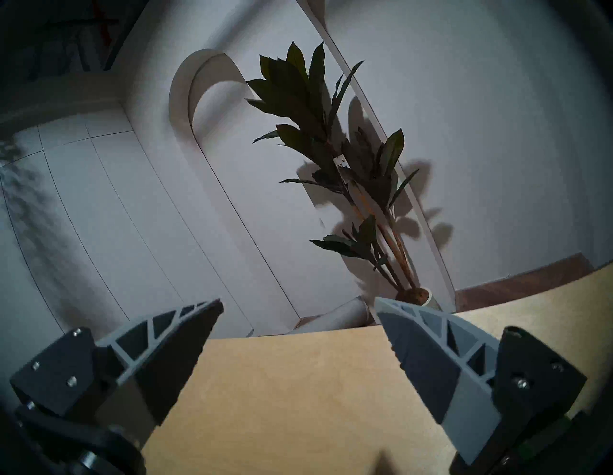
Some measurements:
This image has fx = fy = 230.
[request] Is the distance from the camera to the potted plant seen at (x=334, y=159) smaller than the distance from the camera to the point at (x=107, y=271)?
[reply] yes
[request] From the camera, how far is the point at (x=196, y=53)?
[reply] ~4 ft
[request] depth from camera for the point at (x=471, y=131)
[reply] ~3 ft
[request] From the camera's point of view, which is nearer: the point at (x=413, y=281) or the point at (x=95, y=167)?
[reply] the point at (x=413, y=281)
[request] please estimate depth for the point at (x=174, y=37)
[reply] ~4 ft
